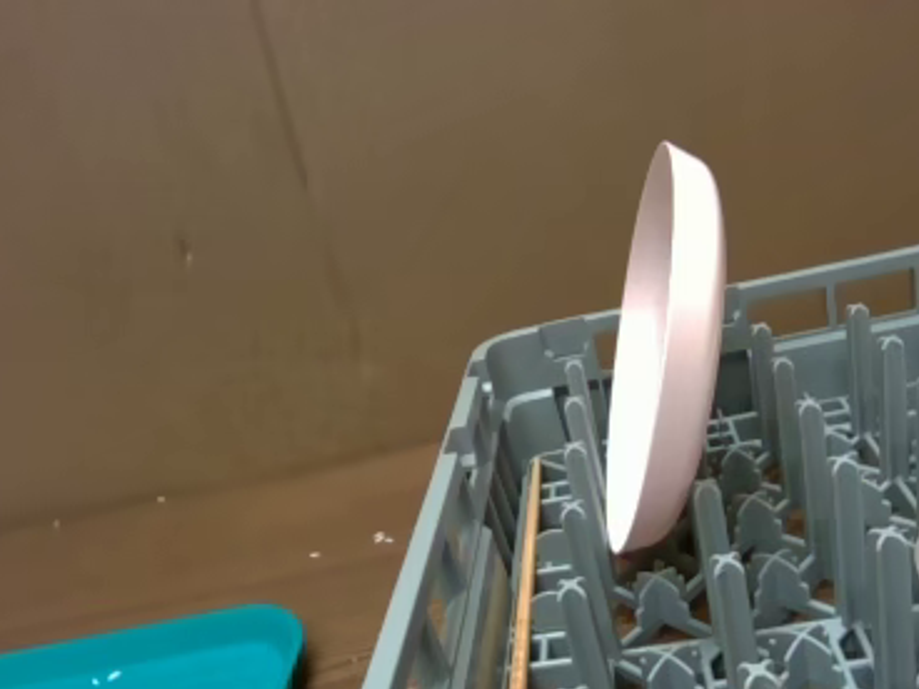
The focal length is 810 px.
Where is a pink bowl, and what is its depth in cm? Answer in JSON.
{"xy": [673, 310], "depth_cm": 28.5}
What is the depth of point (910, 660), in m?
0.27
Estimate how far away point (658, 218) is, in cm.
40.1
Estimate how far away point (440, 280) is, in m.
0.59
